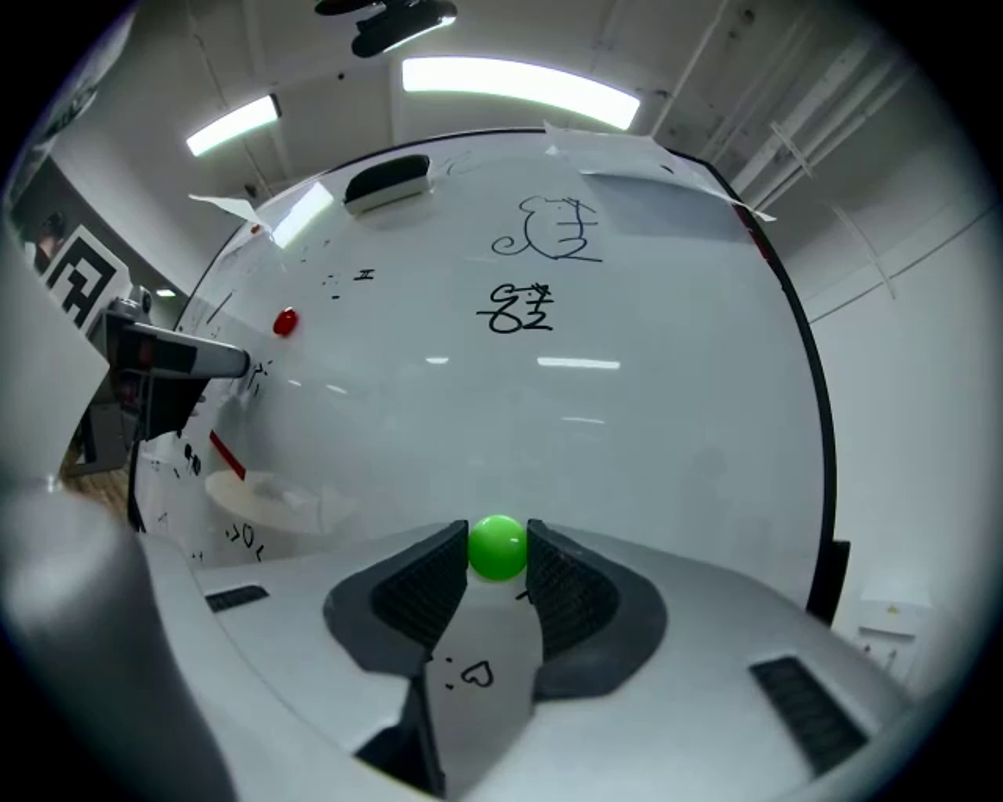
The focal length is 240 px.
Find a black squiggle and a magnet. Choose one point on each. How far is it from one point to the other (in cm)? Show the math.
Black squiggle: at (519, 309), depth ~ 15.2 cm
Magnet: at (499, 545), depth ~ 10.4 cm
Offset in the image plane ~ 13.2 cm
Depth offset = 15.2 - 10.4 = 4.8 cm
Total distance = sqrt(offset in the image plane**2 + depth offset**2) = sqrt(13.2**2 + 4.8**2) = 14.0 cm
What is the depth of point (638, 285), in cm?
14.9
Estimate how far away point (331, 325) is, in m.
0.170
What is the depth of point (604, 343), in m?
0.138
